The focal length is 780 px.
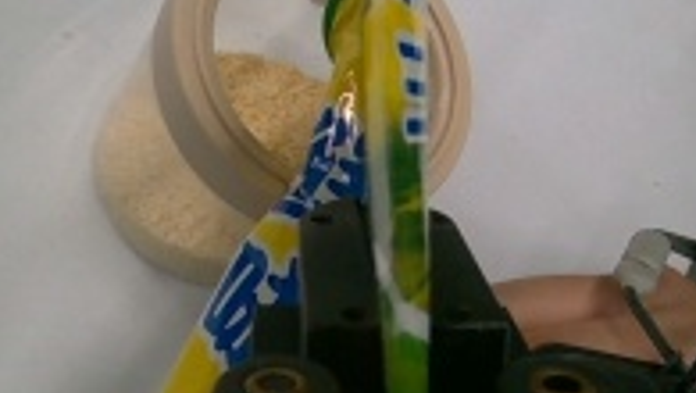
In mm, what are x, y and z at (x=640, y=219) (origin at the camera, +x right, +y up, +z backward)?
(129, -11, -355)

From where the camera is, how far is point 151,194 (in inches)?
8.93

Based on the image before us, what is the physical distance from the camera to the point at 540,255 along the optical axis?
12.72 inches

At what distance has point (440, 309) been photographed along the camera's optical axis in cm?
8.5

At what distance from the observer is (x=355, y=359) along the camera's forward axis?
3.28 inches

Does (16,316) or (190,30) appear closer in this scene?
(190,30)

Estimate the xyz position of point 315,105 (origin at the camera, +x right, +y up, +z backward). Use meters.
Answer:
(-0.011, 0.029, -0.250)

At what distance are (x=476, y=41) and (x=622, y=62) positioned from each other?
8.3cm

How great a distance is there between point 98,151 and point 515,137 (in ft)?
0.572

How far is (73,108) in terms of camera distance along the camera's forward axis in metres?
0.247

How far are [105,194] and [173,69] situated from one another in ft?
0.271

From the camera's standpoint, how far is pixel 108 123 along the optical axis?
9.58 inches

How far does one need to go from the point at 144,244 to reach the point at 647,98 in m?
0.254

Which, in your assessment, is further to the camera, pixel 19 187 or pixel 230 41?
pixel 230 41

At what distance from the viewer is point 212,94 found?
168 mm

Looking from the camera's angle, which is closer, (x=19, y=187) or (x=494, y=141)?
(x=19, y=187)

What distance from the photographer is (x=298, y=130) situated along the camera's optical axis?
0.784 feet

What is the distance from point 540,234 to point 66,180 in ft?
0.623

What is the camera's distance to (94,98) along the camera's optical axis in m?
0.251

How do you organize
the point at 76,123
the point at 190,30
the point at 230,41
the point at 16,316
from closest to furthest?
the point at 190,30, the point at 16,316, the point at 76,123, the point at 230,41

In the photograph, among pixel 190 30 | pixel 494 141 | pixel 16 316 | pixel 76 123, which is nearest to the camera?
pixel 190 30

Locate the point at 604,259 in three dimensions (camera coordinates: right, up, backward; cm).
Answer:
(10.9, -2.7, -33.9)
